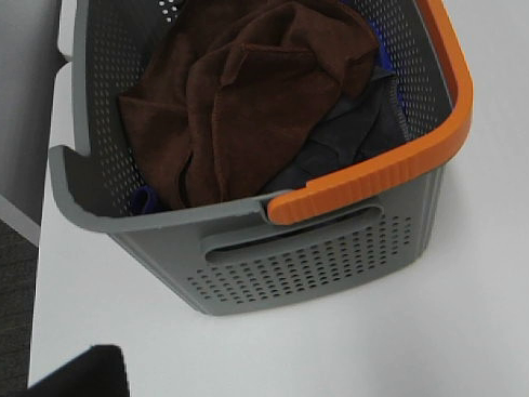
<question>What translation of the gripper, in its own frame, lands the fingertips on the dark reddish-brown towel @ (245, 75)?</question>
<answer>0.069 m left, 0.039 m up, 0.371 m forward</answer>
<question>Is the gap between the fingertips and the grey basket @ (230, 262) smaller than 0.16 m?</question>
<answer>No</answer>
